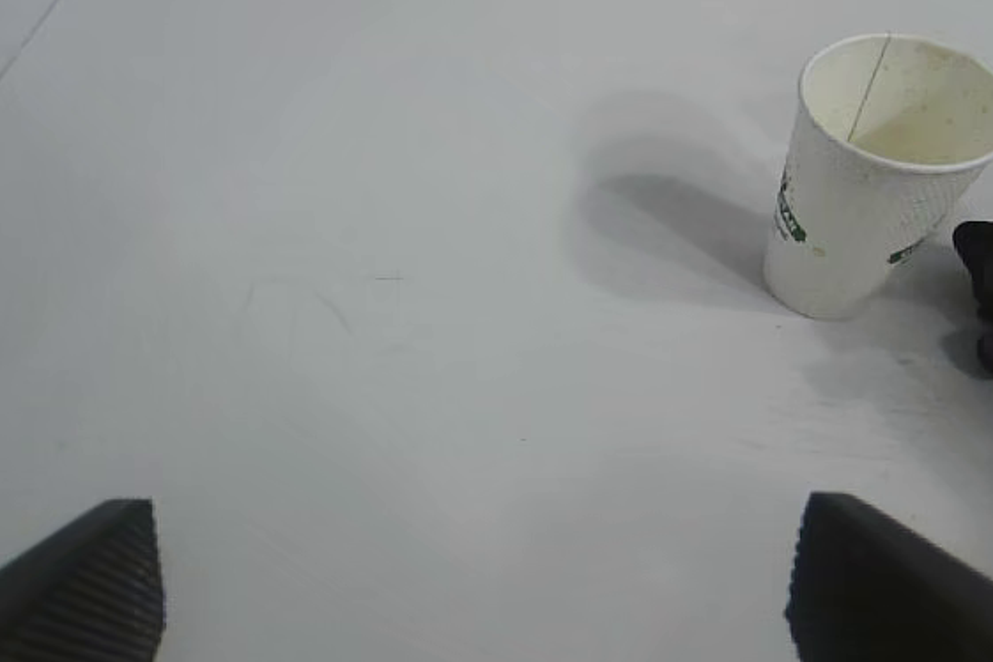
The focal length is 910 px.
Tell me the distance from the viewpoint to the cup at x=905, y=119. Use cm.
43.5

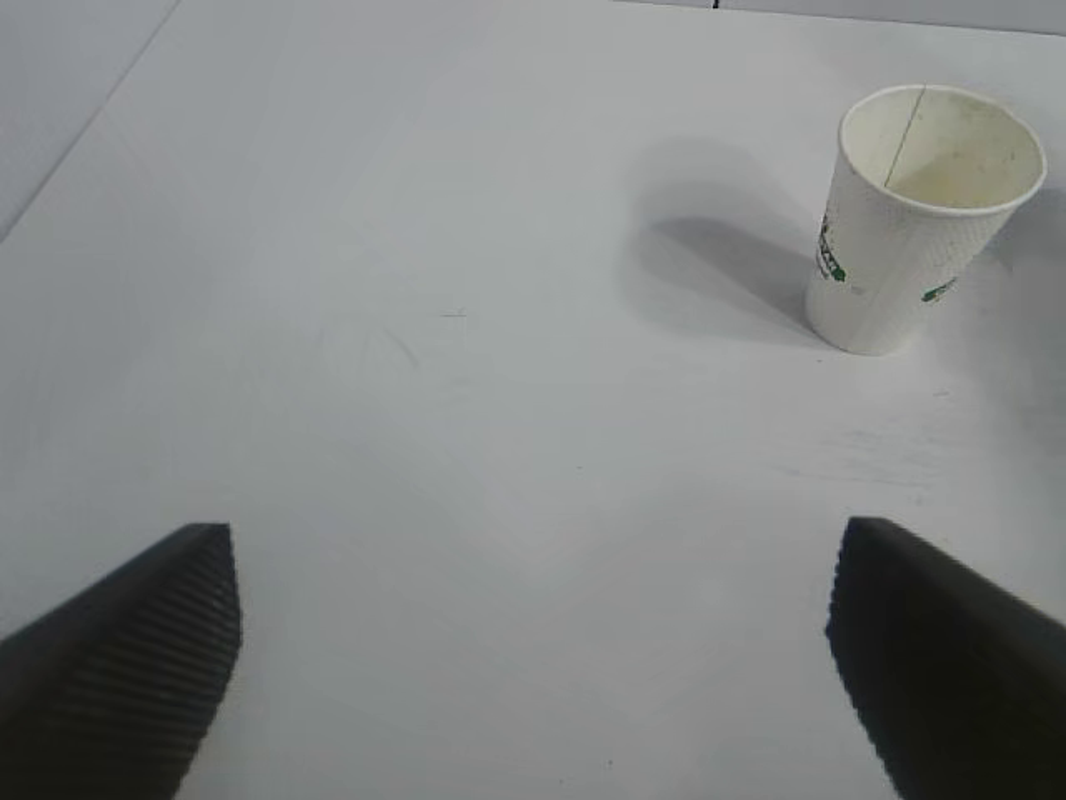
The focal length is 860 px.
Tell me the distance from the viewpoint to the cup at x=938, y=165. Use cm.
43.4

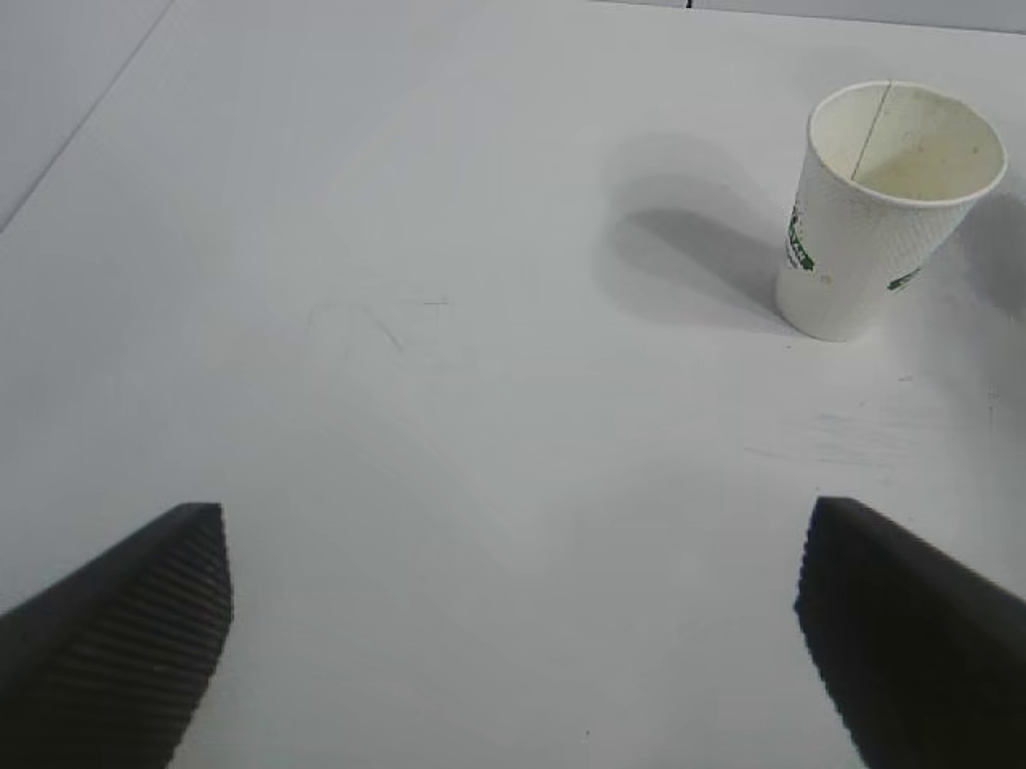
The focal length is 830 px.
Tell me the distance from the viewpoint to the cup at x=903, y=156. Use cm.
43.4

